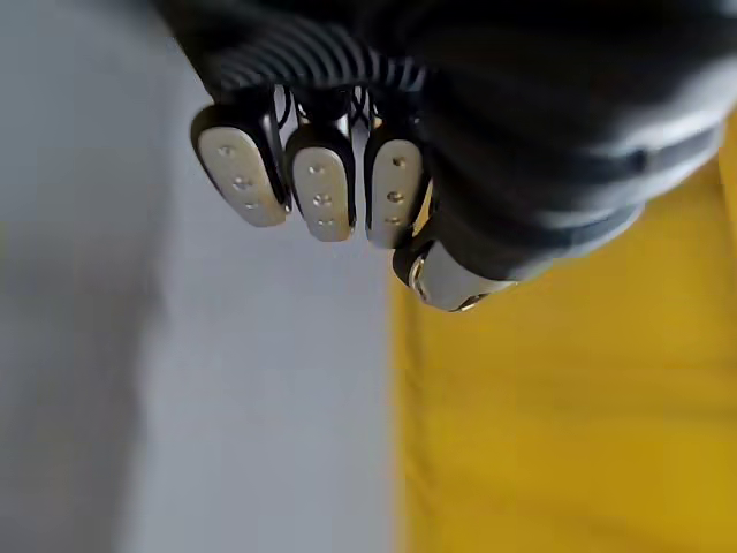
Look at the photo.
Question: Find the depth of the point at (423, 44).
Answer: 0.049 metres.

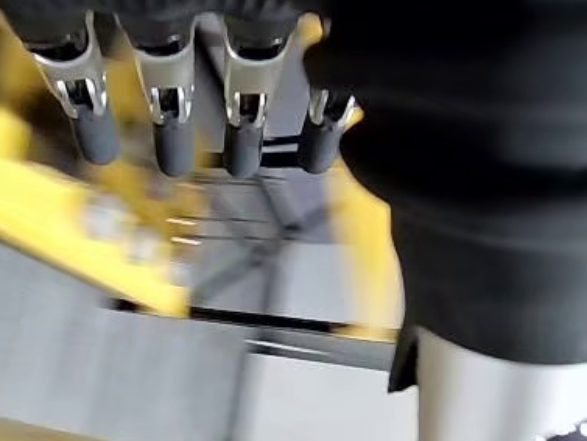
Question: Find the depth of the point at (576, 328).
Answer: 0.075 metres.

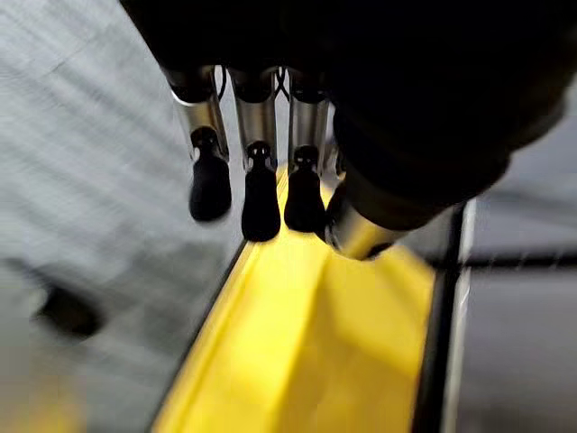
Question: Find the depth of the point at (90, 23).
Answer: 0.469 metres.

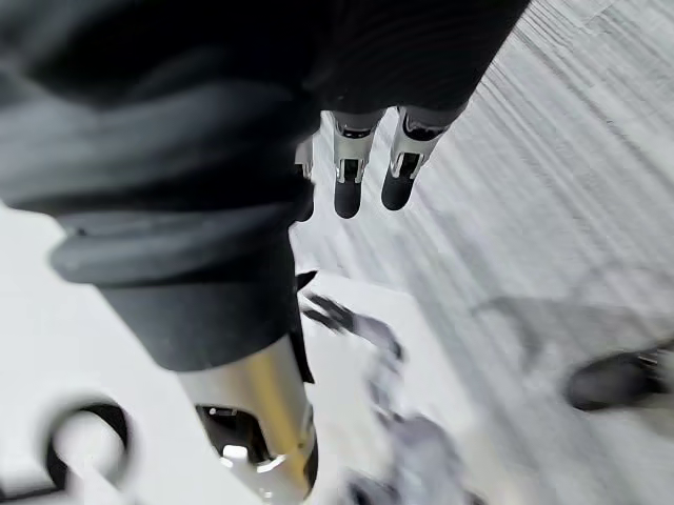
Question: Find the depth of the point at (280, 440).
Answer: 0.080 metres.

